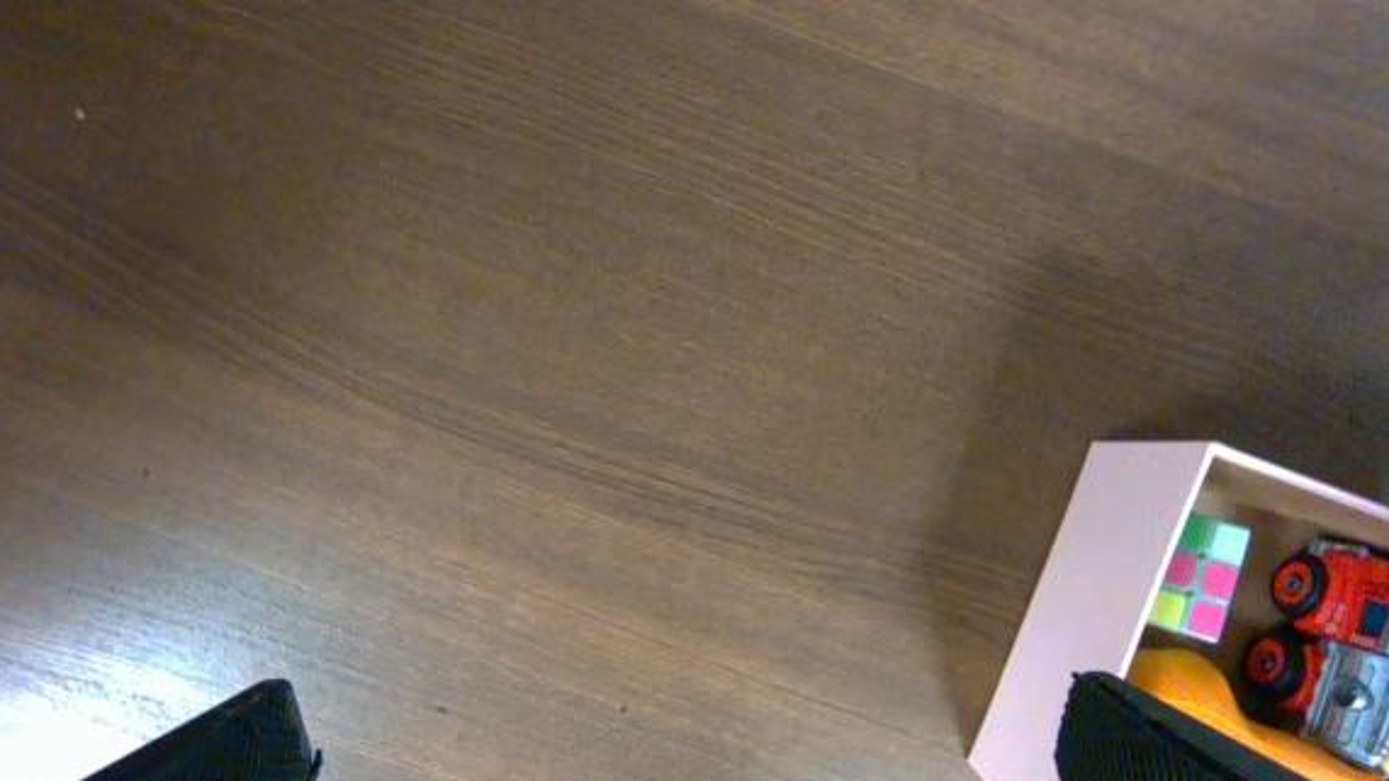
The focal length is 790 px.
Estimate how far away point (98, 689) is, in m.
0.433
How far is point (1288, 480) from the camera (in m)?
0.322
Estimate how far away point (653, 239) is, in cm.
43.4
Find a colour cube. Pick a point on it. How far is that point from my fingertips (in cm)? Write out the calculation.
Where the fingertips would meet: at (687, 720), depth ≈ 9.5 cm
Colour cube: at (1195, 592), depth ≈ 36.7 cm
Ahead = object depth - fingertip depth = 36.7 - 9.5 = 27.2 cm
Right of the fingertips ≈ 23.5 cm
Down from the fingertips ≈ 3.7 cm
Distance = √(ahead² + right² + down²) = √(27.2² + 23.5² + 3.7²) = 36.1 cm
